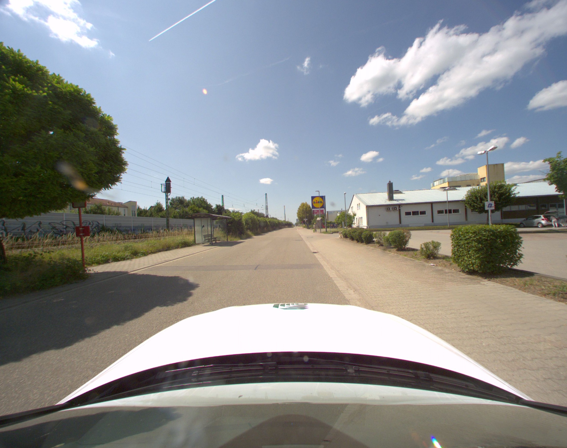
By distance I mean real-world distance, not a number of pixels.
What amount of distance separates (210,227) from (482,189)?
122 feet

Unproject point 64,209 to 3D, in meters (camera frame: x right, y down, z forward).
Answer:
(-6.84, -0.39, 6.50)

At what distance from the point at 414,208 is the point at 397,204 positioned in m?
3.04

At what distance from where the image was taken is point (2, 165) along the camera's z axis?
435 centimetres

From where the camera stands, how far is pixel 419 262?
7301 millimetres

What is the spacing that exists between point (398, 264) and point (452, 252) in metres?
1.77

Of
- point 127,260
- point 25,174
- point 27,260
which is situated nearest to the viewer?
point 25,174

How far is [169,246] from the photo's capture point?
560 inches

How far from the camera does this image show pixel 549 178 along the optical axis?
50.5ft

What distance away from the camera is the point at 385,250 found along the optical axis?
414 inches

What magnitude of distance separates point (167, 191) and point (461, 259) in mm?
29015

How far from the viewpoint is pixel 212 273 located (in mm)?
7266

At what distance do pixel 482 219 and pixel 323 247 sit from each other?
1353 inches

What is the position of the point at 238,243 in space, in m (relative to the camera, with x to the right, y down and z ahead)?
(-4.67, 1.94, 20.41)

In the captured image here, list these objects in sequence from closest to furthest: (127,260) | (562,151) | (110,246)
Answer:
(127,260) < (110,246) < (562,151)

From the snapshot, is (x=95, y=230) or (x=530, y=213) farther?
(x=530, y=213)

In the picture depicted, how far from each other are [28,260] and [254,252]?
28.9 ft

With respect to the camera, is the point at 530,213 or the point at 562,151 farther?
the point at 530,213

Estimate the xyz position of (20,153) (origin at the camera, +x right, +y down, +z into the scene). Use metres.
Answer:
(-5.81, -1.49, 4.61)

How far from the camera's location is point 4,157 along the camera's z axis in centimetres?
478

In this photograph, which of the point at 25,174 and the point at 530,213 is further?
the point at 530,213

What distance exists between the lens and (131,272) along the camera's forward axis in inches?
295

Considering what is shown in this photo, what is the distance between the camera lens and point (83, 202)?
6613 millimetres
